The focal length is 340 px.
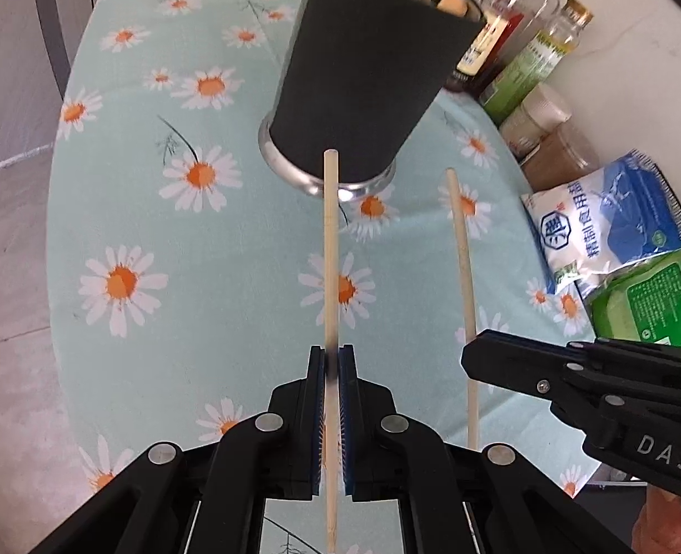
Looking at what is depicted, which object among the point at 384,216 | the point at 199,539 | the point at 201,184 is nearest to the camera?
the point at 199,539

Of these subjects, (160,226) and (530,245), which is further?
(530,245)

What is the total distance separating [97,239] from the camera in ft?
0.635

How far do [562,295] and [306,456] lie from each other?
0.344 meters

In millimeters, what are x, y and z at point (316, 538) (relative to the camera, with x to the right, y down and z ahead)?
(-14, 165, 171)

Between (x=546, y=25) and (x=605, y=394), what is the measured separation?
15.46 inches

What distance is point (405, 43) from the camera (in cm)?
14.2

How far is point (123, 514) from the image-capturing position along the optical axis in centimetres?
4.8

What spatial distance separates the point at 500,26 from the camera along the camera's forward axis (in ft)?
0.933

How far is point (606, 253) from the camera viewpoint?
285 mm

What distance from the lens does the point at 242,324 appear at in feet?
0.684

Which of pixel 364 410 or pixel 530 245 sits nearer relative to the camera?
pixel 364 410

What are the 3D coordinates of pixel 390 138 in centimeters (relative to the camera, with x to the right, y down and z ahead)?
(3.4, -9.4, 22.1)

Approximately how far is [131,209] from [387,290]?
0.641 feet

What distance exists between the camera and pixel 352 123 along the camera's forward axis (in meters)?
0.200

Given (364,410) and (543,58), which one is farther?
(543,58)

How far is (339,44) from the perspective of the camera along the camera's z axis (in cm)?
15.2

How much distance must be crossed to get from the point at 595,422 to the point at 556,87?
42.8 cm

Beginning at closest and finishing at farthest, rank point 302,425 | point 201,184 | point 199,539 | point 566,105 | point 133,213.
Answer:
point 199,539, point 302,425, point 133,213, point 201,184, point 566,105

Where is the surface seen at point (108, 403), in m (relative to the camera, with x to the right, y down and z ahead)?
(-0.140, 0.078, 0.163)

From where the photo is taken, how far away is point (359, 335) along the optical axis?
0.229 meters

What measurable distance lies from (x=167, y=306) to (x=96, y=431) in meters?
0.095

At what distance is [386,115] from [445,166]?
146mm
